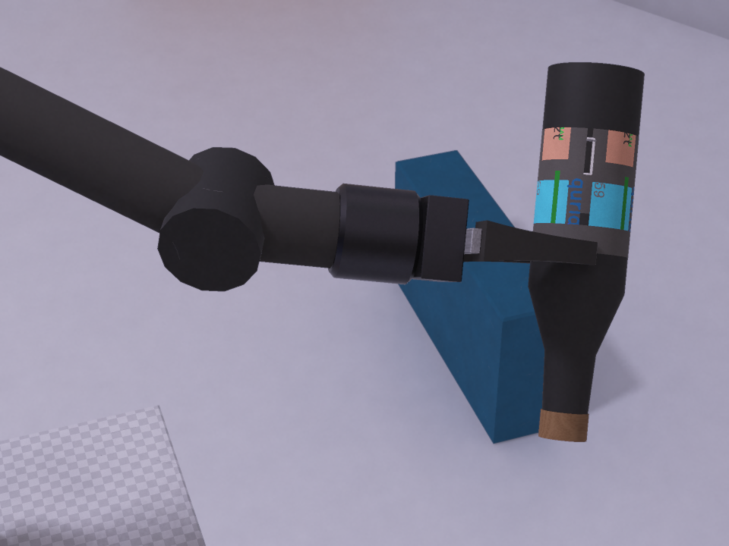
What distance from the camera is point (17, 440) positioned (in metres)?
1.209

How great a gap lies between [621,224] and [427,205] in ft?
0.403

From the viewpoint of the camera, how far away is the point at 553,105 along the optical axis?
845mm

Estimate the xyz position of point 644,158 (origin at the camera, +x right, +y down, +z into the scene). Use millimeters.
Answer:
(587, -241, 2884)

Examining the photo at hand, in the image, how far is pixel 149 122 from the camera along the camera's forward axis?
300.2cm

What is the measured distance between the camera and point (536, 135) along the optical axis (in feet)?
9.701

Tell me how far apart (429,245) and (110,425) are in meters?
0.515

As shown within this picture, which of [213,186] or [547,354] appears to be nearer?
[213,186]

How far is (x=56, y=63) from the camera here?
10.552ft

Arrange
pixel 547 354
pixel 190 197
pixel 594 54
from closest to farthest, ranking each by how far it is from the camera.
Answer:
pixel 190 197 → pixel 547 354 → pixel 594 54

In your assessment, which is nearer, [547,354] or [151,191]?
[151,191]

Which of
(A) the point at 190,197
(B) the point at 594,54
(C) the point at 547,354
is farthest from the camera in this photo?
(B) the point at 594,54

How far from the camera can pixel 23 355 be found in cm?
238.2

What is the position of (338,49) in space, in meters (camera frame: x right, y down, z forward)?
(-0.062, -0.532, 3.267)

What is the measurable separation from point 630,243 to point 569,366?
6.052 ft

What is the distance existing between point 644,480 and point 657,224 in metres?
0.704

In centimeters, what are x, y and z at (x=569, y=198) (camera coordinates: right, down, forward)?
(12.4, -4.5, 83.2)

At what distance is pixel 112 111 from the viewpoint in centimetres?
303.9

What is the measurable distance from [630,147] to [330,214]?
189 millimetres

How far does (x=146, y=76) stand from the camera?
316.4 centimetres

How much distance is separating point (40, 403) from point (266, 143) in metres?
0.879

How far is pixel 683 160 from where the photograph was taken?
2877 millimetres
